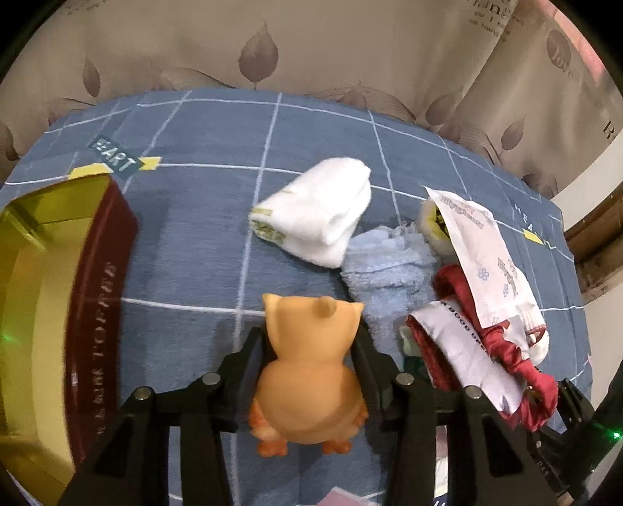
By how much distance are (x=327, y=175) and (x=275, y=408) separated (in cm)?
13.6

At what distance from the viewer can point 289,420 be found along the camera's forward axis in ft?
0.271

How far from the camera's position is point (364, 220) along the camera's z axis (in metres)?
0.188

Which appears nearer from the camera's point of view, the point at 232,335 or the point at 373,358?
the point at 373,358

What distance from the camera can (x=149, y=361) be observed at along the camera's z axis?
11.2 centimetres

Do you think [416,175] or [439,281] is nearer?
[439,281]

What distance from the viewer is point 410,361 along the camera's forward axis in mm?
116

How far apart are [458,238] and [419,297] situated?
0.043m

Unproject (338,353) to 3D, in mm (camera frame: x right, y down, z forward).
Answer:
(13, 36, 96)

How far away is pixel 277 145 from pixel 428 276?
0.175 meters

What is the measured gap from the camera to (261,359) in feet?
0.330

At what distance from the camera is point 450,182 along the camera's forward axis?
244 mm

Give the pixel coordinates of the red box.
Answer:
[97,311]

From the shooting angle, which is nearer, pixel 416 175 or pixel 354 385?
pixel 354 385

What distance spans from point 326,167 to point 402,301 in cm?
10.1

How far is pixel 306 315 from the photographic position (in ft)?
0.318

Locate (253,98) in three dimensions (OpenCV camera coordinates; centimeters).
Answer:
(-6.7, -21.1, 23.7)

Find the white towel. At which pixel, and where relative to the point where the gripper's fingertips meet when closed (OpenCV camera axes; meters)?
[323,218], offset (0.009, -0.063, 0.000)

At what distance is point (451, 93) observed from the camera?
0.210 meters
